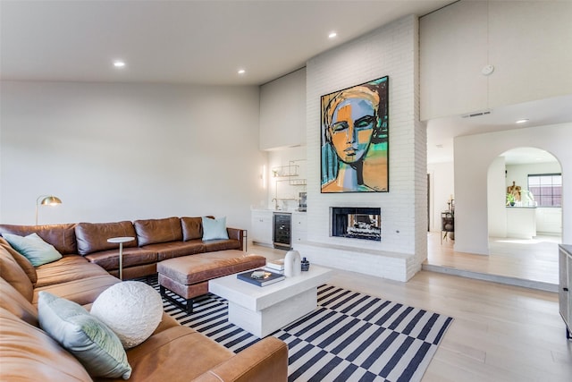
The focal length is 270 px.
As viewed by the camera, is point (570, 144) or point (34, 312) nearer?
point (34, 312)

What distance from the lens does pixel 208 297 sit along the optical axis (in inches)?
129

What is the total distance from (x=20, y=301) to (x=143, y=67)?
416cm

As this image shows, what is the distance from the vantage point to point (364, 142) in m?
4.67

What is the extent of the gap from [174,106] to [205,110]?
0.64 m

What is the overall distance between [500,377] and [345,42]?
4.99 m

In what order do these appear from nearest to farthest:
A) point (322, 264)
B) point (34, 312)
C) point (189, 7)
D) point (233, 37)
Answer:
1. point (34, 312)
2. point (189, 7)
3. point (233, 37)
4. point (322, 264)

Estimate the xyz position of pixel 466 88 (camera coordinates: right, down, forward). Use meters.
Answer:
(2.62, -1.49, 3.94)

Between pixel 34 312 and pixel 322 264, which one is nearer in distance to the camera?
pixel 34 312

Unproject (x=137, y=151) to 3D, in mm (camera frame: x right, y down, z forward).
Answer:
(-2789, -737, 5113)

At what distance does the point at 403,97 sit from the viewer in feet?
14.1

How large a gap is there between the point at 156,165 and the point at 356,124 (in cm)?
384

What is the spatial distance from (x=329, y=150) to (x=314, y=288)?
2.89m

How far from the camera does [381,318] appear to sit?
2.74 m

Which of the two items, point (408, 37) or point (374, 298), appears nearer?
point (374, 298)

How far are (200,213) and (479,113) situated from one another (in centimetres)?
527

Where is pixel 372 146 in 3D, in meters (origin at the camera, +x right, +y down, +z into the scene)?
(1.44, -0.75, 4.57)

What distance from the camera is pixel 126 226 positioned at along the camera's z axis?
14.3ft

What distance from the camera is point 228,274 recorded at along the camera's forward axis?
10.5ft

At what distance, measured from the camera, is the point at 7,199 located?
411cm

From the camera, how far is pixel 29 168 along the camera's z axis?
4.25m

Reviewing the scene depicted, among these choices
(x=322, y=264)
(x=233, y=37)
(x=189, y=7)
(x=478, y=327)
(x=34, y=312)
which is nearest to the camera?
(x=34, y=312)

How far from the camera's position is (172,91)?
18.1 ft
